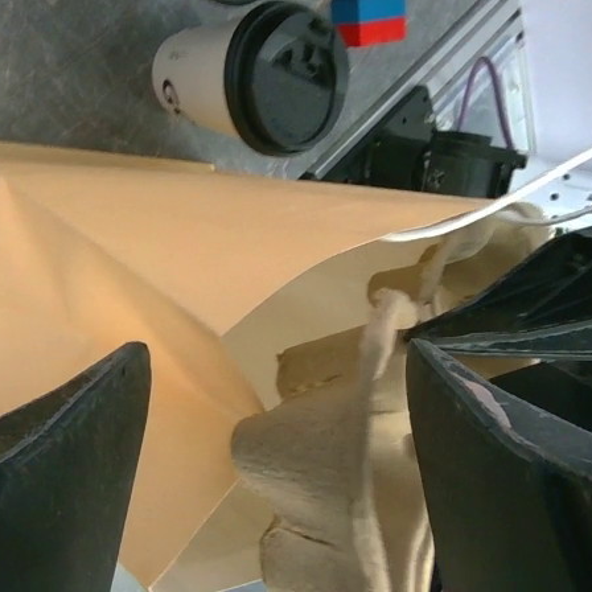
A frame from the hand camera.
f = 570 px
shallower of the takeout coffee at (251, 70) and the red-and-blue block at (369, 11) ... takeout coffee
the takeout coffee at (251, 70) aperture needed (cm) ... 8.0
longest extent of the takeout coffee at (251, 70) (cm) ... 11.6
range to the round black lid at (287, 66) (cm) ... 32.7
